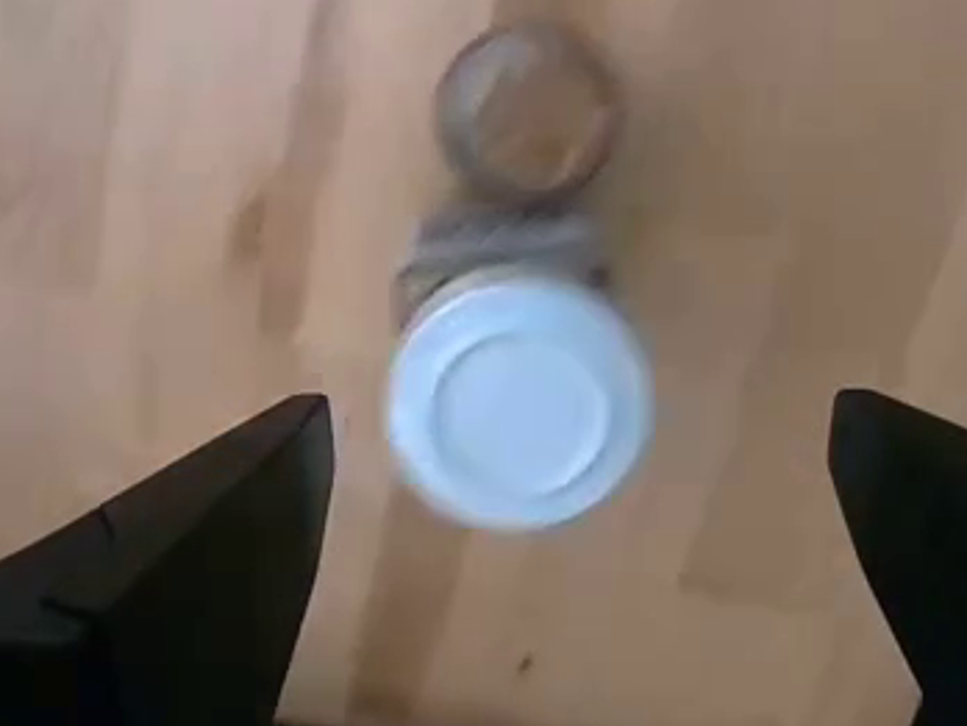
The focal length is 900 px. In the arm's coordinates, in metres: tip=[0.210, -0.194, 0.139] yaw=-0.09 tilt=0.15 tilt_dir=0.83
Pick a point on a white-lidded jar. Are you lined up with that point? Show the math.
White-lidded jar: pixel (512, 390)
Where the gripper would land: (527, 344)
Error right in the picture ≈ -0.003 m
Error up in the picture ≈ -0.008 m
Picture right, in the arm's axes = (cos(yaw), sin(yaw)) = (cos(-0.09), sin(-0.09)) = (0.996, -0.090)
Picture up, in the arm's axes = (-sin(yaw), cos(yaw)) = (0.090, 0.996)
Move = error right · picture right + error up · picture up = -0.003 · (0.996, -0.090) + (-0.008) · (0.090, 0.996) = (-0.004, -0.008) m
Target = tip + move = (0.210, -0.194) + (-0.004, -0.008) = (0.206, -0.202) m
Distance to move = √((-0.004)² + (-0.008)²) = 0.009 m
Lined up (within 0.02 m)? 0.009 < 0.02, so yes
